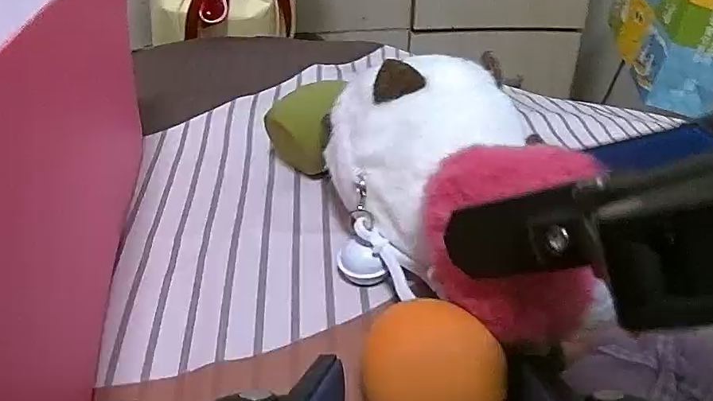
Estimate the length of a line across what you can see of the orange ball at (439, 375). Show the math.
Real span: about 3.8 cm
Edges: (361, 375), (506, 375)
Span in pixels = 506 - 361 = 145 px
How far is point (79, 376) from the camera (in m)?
0.150
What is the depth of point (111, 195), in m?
0.211
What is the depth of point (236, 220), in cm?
24.2
